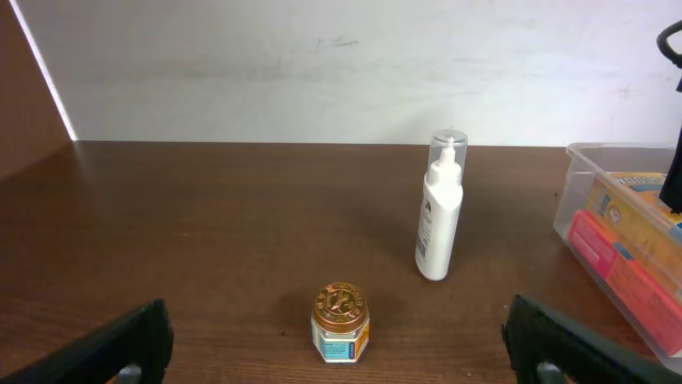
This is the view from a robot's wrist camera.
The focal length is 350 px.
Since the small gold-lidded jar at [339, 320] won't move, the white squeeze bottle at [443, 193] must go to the left in the image to meet it.
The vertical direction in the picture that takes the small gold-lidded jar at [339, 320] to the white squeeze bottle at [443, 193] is up.
